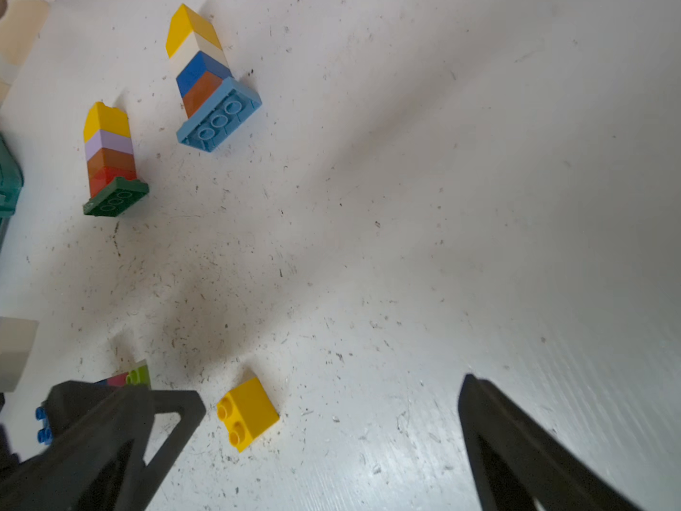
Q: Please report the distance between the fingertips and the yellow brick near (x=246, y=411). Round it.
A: Around 14cm
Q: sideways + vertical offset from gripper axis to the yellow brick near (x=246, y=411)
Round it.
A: Left by 4cm and down by 11cm
